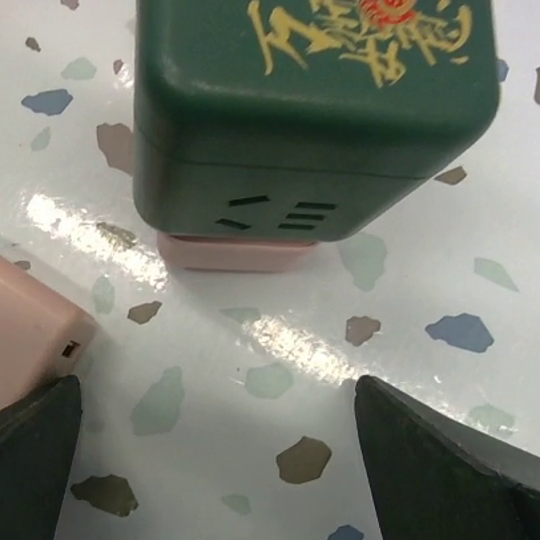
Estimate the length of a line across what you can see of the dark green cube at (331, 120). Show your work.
Physical span ≈ 5.4 cm
Opposite edges: (136, 120), (491, 120)
Span in the image = 491 − 136 = 355 px
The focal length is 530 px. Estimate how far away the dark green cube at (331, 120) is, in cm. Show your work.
Distance from the camera = focal length × physical span / span in the image = 530 × 5.4 / 355 = 8.1 cm
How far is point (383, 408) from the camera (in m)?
0.122
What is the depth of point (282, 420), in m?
0.153
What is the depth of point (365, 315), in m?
0.157
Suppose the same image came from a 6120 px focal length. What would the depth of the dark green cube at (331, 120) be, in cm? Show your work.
Distance from the camera = focal length × physical span / span in the image = 6120 × 5.4 / 355 = 93.1 cm
